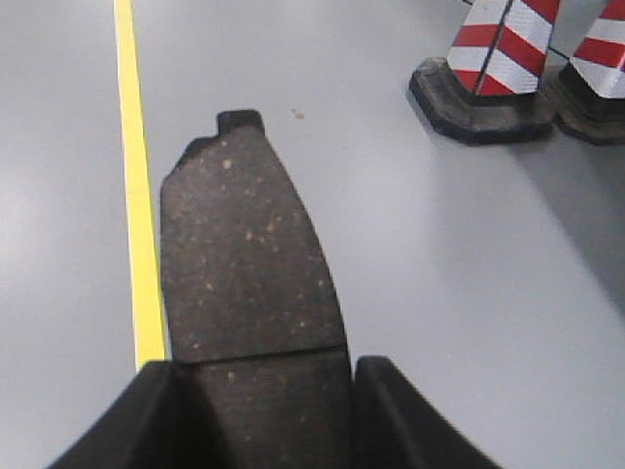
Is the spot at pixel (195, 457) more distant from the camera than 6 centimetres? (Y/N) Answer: Y
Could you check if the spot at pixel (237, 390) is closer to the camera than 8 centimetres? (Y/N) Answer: N
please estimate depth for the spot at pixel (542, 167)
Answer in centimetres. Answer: 179.0
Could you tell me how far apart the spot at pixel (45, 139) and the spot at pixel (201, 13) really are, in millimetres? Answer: 793
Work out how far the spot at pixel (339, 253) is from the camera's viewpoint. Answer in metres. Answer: 1.471
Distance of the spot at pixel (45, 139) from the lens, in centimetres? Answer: 161.3
